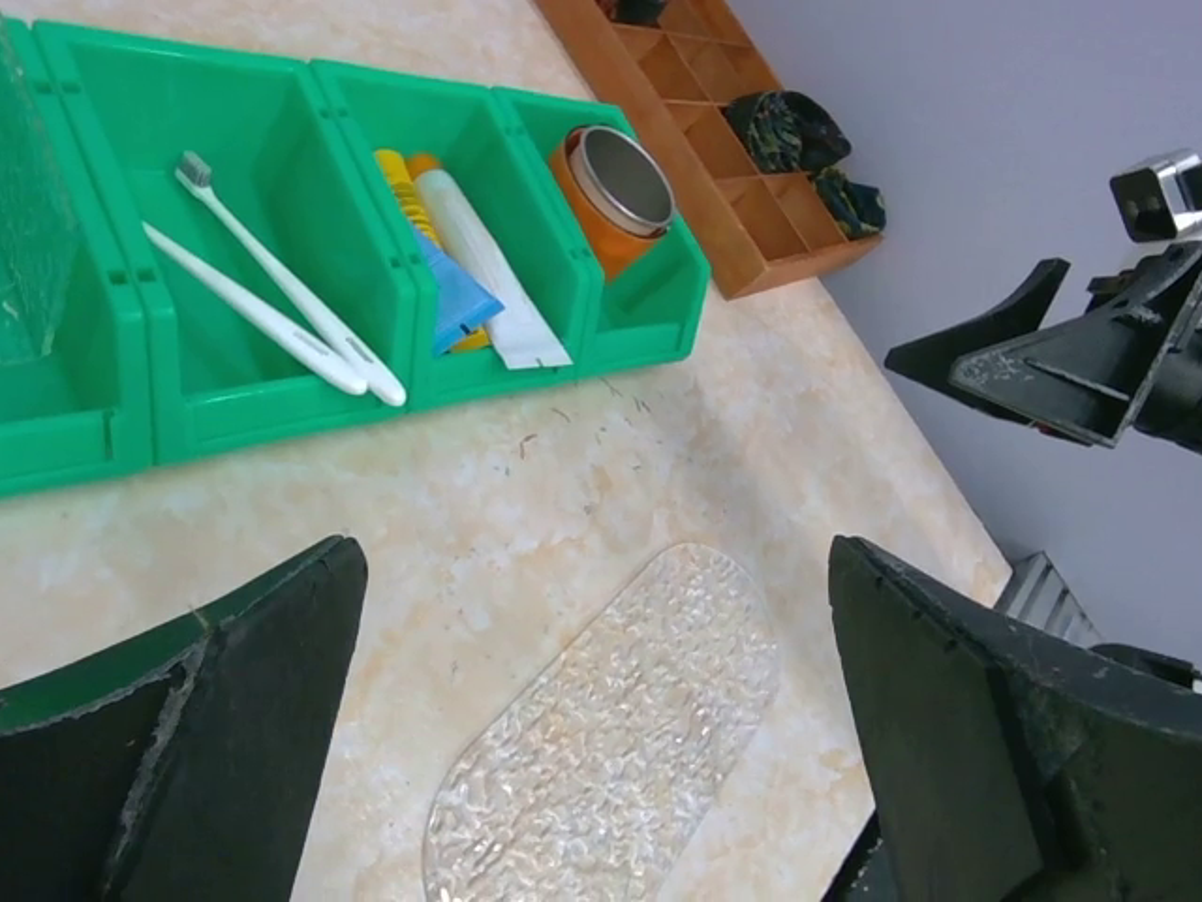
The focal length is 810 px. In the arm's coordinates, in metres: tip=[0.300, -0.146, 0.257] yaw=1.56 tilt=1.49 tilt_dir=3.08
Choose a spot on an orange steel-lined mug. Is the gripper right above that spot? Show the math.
Orange steel-lined mug: pixel (609, 173)
Going straight down, the gripper lands at: (261, 796)
Error right in the image ≈ 0.111 m
Error up in the image ≈ 0.376 m
Image right, in the arm's axes = (cos(yaw), sin(yaw)) = (cos(1.56), sin(1.56)) = (0.011, 1.000)
Image up, in the arm's axes = (-sin(yaw), cos(yaw)) = (-1.000, 0.011)
Move = error right * image right + error up * image up = 0.111 * (0.011, 1.000) + 0.376 * (-1.000, 0.011) = (-0.375, 0.115) m
New position = tip + move = (0.300, -0.146) + (-0.375, 0.115) = (-0.075, -0.031) m
Distance to move = sqrt((-0.375)^2 + 0.115^2) = 0.392 m
Lined up (within 0.02 m)? 0.392 >= 0.02, so no
